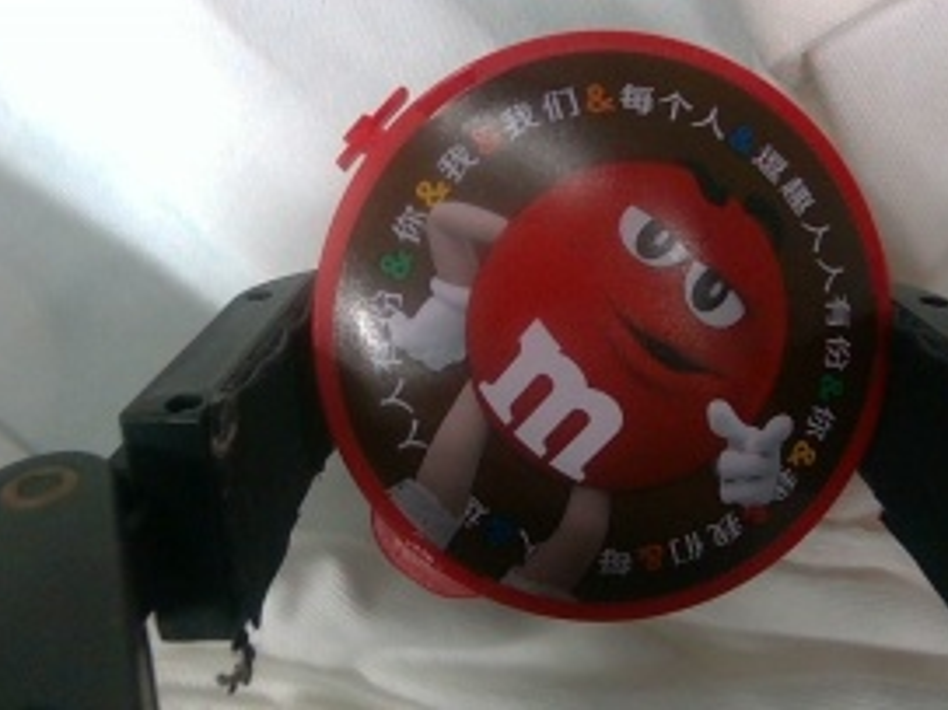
Input: What gripper opening do I need for the round red candy tub located at x=599, y=323?
Output: 6.4 centimetres
Input: How far into the scene is the round red candy tub located at x=599, y=323, counting from the camera?
Output: 8.3 centimetres
